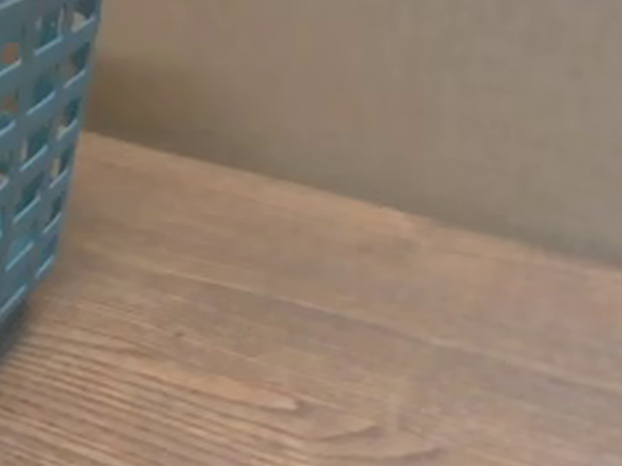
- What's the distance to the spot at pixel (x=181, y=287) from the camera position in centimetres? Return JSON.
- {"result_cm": 48.4}
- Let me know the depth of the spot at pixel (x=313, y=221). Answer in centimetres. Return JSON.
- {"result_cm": 59.2}
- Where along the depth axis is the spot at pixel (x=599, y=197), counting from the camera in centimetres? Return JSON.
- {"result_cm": 61.3}
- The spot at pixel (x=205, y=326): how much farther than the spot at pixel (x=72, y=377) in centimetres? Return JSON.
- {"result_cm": 6.0}
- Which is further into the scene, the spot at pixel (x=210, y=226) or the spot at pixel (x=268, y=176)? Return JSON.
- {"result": "spot at pixel (x=268, y=176)"}
